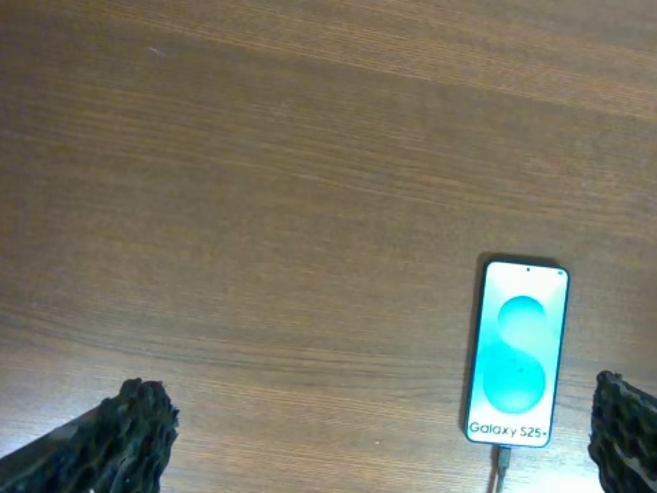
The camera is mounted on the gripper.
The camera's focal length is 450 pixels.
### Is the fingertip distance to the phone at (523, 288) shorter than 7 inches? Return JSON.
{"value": false}

